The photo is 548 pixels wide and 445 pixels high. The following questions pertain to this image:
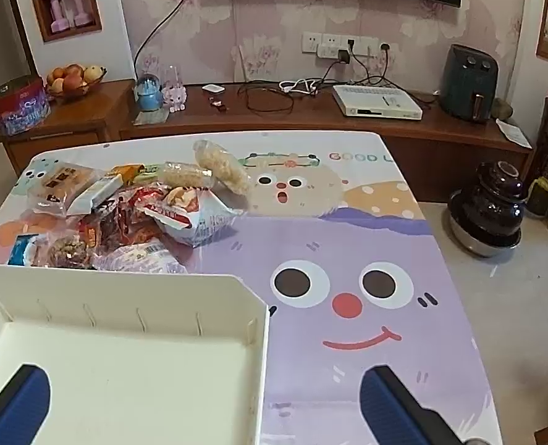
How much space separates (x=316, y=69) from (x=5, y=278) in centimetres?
155.1

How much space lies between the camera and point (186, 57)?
153.3 cm

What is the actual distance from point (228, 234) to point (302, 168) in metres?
0.181

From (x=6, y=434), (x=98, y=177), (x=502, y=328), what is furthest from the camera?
(x=502, y=328)

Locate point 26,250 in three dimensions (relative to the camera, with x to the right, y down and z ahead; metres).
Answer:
(-0.316, 0.031, 0.411)

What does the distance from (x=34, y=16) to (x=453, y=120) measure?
181.4 centimetres

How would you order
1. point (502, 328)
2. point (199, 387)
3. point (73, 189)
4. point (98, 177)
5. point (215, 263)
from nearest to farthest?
point (199, 387) < point (215, 263) < point (73, 189) < point (98, 177) < point (502, 328)

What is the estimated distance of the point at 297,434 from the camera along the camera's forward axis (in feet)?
0.954

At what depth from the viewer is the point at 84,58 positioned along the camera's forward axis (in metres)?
1.375

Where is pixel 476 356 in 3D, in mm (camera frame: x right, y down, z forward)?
(225, 134, 348)

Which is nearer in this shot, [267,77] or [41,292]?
[41,292]

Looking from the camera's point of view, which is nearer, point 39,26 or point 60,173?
point 60,173

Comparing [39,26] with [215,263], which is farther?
[39,26]

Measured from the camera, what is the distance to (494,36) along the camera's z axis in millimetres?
1435

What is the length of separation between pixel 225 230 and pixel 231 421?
0.246m

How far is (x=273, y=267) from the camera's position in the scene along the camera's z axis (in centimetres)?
43.4

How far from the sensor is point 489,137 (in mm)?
1379

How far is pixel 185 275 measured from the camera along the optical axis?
306mm

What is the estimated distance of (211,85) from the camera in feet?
5.245

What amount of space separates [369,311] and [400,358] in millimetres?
62

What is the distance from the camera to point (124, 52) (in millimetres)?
1394

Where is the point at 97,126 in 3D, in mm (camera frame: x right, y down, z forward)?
(-593, -346, 1173)

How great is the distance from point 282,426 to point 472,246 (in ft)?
4.340
